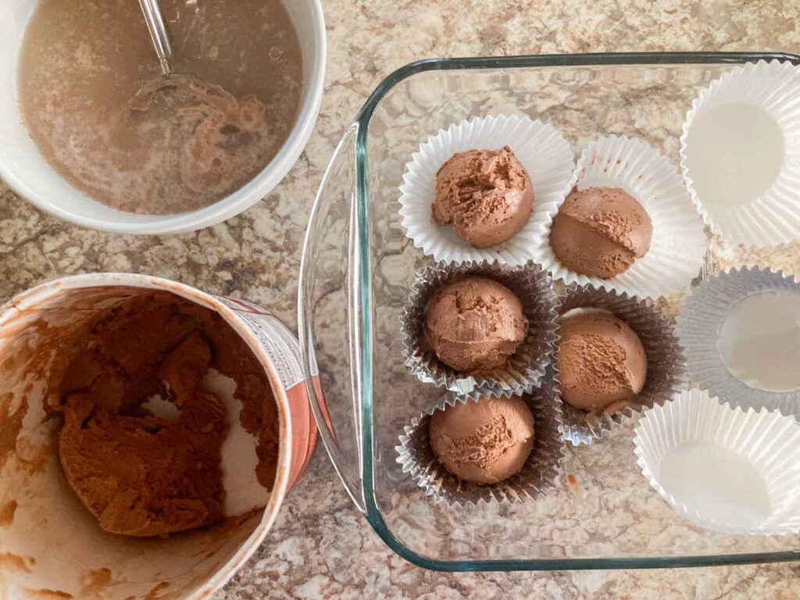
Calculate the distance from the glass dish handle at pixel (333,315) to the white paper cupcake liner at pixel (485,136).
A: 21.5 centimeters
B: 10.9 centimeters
B: 10.9 centimeters
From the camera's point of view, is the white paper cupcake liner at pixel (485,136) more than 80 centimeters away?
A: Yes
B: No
B: No
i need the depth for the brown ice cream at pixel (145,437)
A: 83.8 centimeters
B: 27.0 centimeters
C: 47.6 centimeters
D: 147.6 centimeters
C: 47.6 centimeters
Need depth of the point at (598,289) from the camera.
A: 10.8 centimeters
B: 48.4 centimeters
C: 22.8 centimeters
B: 48.4 centimeters
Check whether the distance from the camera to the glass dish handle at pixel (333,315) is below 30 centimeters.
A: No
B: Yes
A: No
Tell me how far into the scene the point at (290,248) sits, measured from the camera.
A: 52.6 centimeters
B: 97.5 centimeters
A: 52.6 centimeters
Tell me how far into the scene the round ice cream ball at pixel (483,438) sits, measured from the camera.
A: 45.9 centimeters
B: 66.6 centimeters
A: 45.9 centimeters
